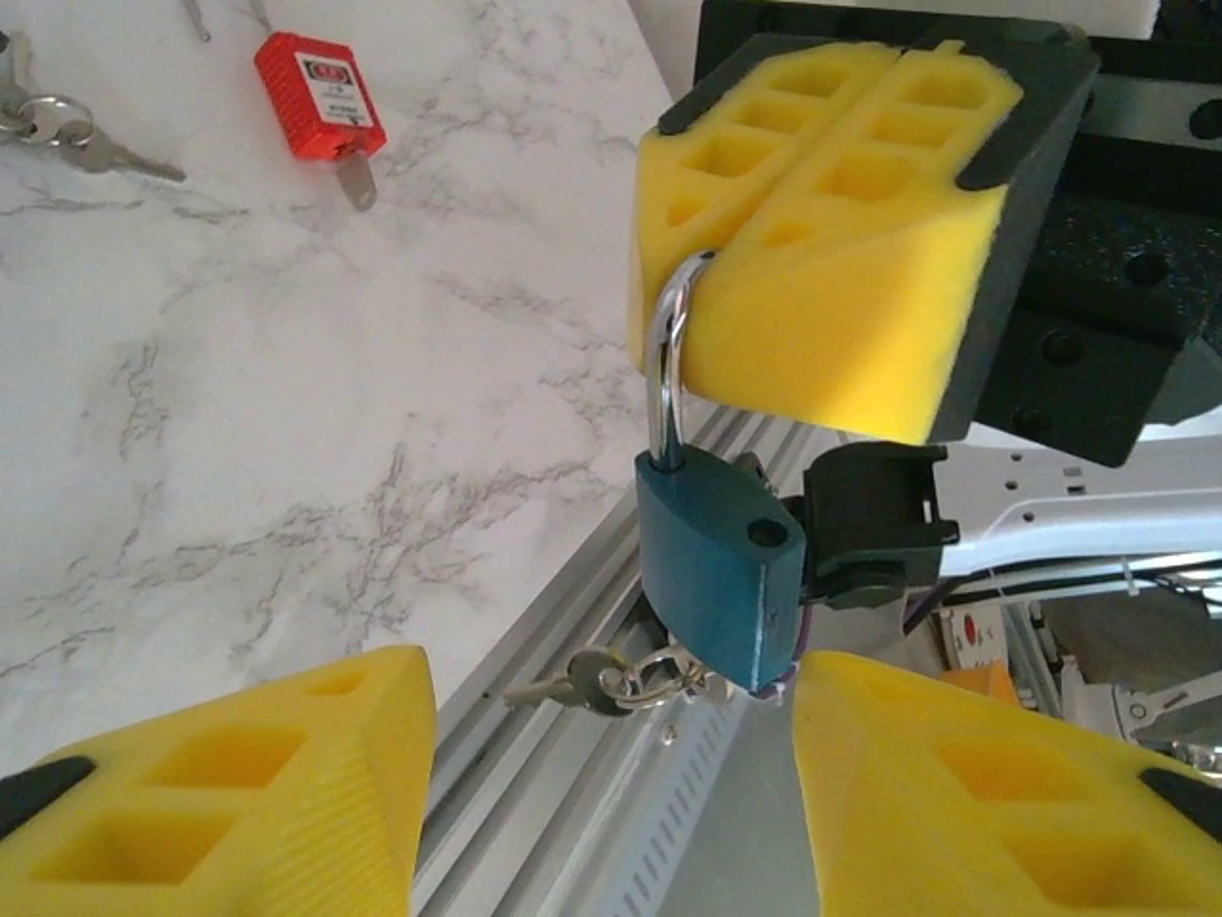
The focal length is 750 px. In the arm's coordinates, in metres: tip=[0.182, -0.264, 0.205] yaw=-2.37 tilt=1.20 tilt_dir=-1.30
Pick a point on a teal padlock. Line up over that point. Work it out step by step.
Teal padlock: at (715, 581)
Spot straight below the gripper: (73, 742)
Gap right in the picture ≈ -0.002 m
Gap up in the picture ≈ 0.011 m
Picture right, in the arm's axes = (cos(yaw), sin(yaw)) = (cos(-2.37), sin(-2.37)) = (-0.717, -0.697)
Picture up, in the arm's axes = (-sin(yaw), cos(yaw)) = (0.697, -0.717)
Move = gap right · picture right + gap up · picture up = -0.002 · (-0.717, -0.697) + 0.011 · (0.697, -0.717) = (0.009, -0.006) m
Target = tip + move = (0.182, -0.264) + (0.009, -0.006) = (0.191, -0.270) m
Length of the move = √(0.009² + (-0.006)²) = 0.011 m
Lined up already (within 0.02 m)? 0.011 < 0.02, so yes
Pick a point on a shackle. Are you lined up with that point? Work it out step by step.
Shackle: at (667, 362)
Spot straight below the gripper: (73, 742)
Gap right in the picture ≈ -0.015 m, ignoring height (the point only appears right of the landing spot because of the viewpoint)
Gap up in the picture ≈ 0.034 m
Picture right, in the arm's axes = (cos(yaw), sin(yaw)) = (cos(-2.37), sin(-2.37)) = (-0.717, -0.697)
Picture up, in the arm's axes = (-sin(yaw), cos(yaw)) = (0.697, -0.717)
Move = gap right · picture right + gap up · picture up = -0.015 · (-0.717, -0.697) + 0.034 · (0.697, -0.717) = (0.034, -0.014) m
Target = tip + move = (0.182, -0.264) + (0.034, -0.014) = (0.216, -0.278) m
Length of the move = √(0.034² + (-0.014)²) = 0.037 m
Lined up (within 0.02 m)? 0.037 ≥ 0.02, so no
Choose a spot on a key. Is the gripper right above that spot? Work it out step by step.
Key: at (554, 682)
Spot straight below the gripper: (73, 742)
Gap right in the picture ≈ 0.185 m
Gap up in the picture ≈ 0.039 m
Picture right, in the arm's axes = (cos(yaw), sin(yaw)) = (cos(-2.37), sin(-2.37)) = (-0.717, -0.697)
Picture up, in the arm's axes = (-sin(yaw), cos(yaw)) = (0.697, -0.717)
Move = gap right · picture right + gap up · picture up = 0.185 · (-0.717, -0.697) + 0.039 · (0.697, -0.717) = (-0.105, -0.157) m
Target = tip + move = (0.182, -0.264) + (-0.105, -0.157) = (0.077, -0.421) m
Length of the move = √((-0.105)² + (-0.157)²) = 0.189 m
Lined up (within 0.02 m)? 0.189 ≥ 0.02, so no
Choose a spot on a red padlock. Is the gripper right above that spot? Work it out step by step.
Red padlock: at (317, 94)
Spot straight below the gripper: (73, 742)
Gap right in the picture ≈ 0.010 m
Gap up in the picture ≈ 0.251 m
Picture right, in the arm's axes = (cos(yaw), sin(yaw)) = (cos(-2.37), sin(-2.37)) = (-0.717, -0.697)
Picture up, in the arm's axes = (-sin(yaw), cos(yaw)) = (0.697, -0.717)
Move = gap right · picture right + gap up · picture up = 0.010 · (-0.717, -0.697) + 0.251 · (0.697, -0.717) = (0.168, -0.187) m
Target = tip + move = (0.182, -0.264) + (0.168, -0.187) = (0.350, -0.451) m
Length of the move = √(0.168² + (-0.187)²) = 0.251 m
Lined up (within 0.02 m)? 0.251 ≥ 0.02, so no
